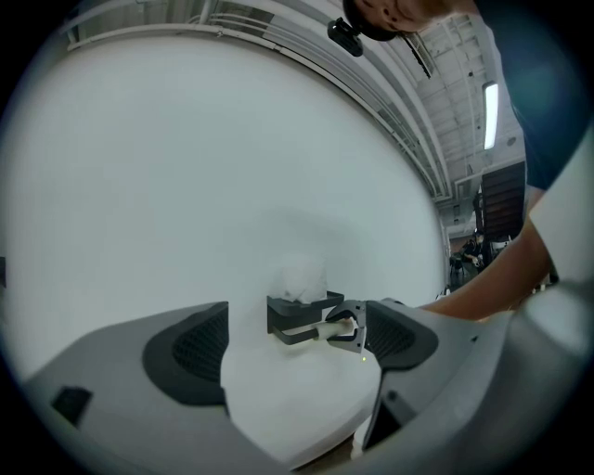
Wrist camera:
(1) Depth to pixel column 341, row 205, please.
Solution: About 500 mm.
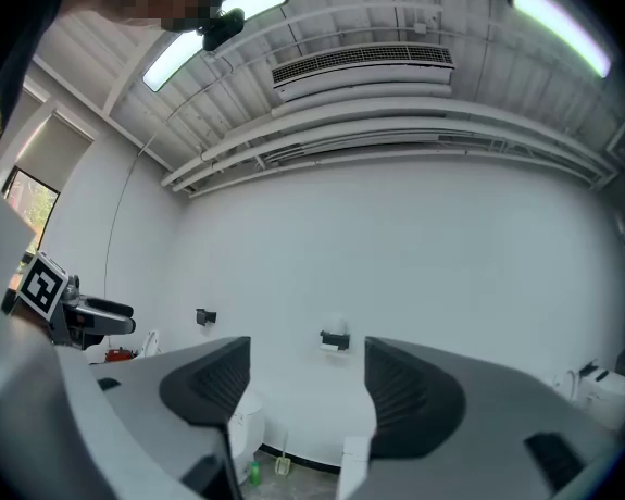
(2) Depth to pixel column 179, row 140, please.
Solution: About 1385 mm.
